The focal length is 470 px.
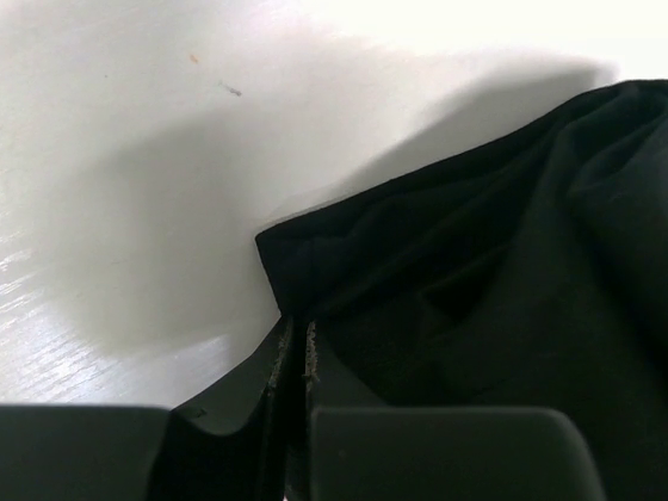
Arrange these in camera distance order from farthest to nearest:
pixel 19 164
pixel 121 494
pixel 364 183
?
pixel 364 183 > pixel 19 164 > pixel 121 494

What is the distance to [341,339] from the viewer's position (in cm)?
15.8

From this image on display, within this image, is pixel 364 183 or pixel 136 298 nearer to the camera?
pixel 136 298

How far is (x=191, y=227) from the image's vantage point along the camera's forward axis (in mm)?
130

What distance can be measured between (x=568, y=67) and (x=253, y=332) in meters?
0.147

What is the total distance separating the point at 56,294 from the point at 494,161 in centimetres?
14.2

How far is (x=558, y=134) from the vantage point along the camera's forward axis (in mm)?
169

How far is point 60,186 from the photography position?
0.111 metres

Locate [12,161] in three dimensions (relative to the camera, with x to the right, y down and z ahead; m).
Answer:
(-0.073, -0.020, 0.104)

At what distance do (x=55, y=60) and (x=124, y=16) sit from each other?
18 mm

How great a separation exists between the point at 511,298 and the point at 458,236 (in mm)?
34

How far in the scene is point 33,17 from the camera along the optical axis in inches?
3.84

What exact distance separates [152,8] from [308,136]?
0.050 m

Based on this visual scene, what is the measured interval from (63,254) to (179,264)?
0.097 feet

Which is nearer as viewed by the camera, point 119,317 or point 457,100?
point 119,317

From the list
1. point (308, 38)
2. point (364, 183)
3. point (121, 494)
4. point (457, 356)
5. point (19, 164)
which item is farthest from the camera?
point (457, 356)

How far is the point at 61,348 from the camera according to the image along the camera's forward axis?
125mm

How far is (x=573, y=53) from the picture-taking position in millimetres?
173

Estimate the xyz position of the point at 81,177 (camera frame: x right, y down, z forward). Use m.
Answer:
(-0.061, -0.018, 0.112)

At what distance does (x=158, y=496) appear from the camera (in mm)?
31

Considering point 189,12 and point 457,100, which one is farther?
point 457,100

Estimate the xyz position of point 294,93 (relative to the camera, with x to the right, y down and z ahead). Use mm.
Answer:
(-11, -43, 130)

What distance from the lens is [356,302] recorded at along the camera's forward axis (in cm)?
15.6
